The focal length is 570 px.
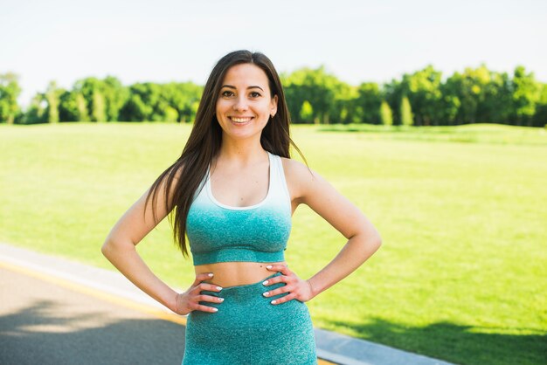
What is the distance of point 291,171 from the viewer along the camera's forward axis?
2252 millimetres

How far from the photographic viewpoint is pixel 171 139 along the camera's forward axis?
32.8 m

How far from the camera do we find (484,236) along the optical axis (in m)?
11.4

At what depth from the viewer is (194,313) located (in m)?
2.16

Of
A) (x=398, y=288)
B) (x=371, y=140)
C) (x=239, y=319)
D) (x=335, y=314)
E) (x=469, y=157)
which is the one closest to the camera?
(x=239, y=319)

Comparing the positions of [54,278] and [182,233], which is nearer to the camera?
[182,233]

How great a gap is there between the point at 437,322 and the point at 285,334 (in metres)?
4.66

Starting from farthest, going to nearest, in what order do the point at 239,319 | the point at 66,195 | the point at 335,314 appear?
the point at 66,195 > the point at 335,314 > the point at 239,319

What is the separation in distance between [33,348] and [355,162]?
21847 millimetres

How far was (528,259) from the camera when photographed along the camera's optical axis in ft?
31.2

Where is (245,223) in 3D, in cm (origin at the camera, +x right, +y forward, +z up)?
(-10, 203, -15)

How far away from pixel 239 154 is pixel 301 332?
0.73m

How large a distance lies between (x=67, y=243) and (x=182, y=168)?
8.36m

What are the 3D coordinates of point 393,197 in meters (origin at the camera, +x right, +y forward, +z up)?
(3.38, 16.17, -0.43)

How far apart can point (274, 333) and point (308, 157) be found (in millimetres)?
25577

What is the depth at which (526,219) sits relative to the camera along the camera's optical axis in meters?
13.3

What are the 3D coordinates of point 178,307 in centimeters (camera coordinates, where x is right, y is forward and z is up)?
(-37, 225, -49)

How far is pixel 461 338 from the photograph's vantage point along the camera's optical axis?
18.9ft

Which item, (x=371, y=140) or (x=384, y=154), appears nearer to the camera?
(x=384, y=154)

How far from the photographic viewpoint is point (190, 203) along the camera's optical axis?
7.10ft

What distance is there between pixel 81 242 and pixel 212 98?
851cm

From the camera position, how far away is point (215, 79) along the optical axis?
221 cm

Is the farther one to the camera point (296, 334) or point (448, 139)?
point (448, 139)
